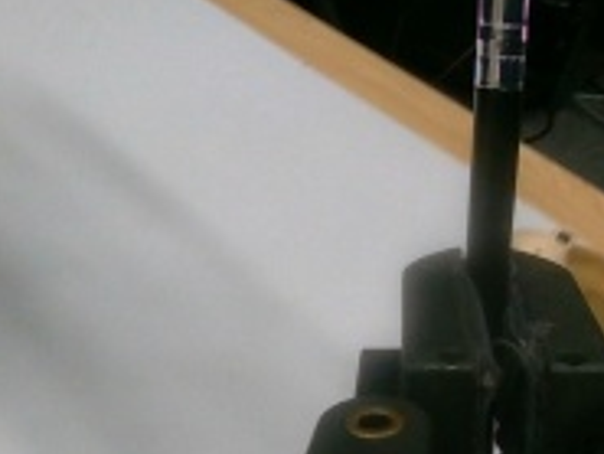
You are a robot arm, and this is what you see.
sensor-to-thin black pen located at (497,135) distance:
9 centimetres.
sensor-to-pixel (582,17) distance:
158 centimetres.
sensor-to-pixel (275,253) distance:
39 centimetres.
sensor-to-pixel (27,311) distance:
34 centimetres.
sensor-to-pixel (200,272) distance:
37 centimetres.
sensor-to-pixel (93,321) distance:
34 centimetres.
pixel (11,80) distance from lens:
48 centimetres.
